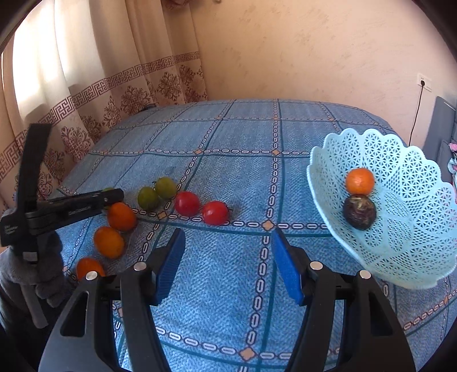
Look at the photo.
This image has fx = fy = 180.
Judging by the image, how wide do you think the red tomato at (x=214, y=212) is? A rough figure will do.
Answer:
3 cm
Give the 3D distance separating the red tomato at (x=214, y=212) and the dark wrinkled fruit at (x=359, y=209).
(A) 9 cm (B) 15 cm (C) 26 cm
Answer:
(B)
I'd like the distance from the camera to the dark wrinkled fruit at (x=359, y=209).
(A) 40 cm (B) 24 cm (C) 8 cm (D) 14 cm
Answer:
(D)
